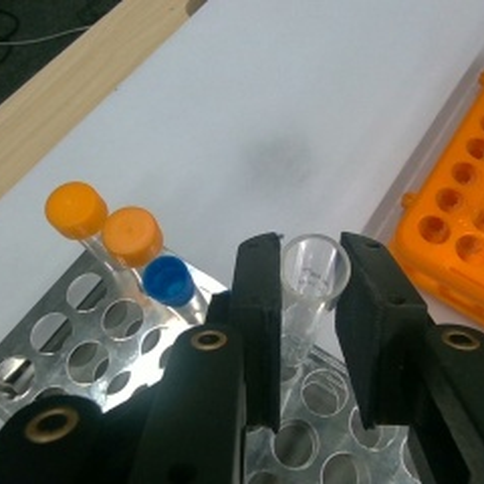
If the orange cap at pixel (77, 208) slides right in the image, does the sideways gap between it and the blue cap at pixel (168, 283) get smaller?
yes

Between the orange cap at pixel (77, 208) and the blue cap at pixel (168, 283), which has the smaller pixel column number, counting from the image's left edge: the blue cap at pixel (168, 283) or the orange cap at pixel (77, 208)?
the orange cap

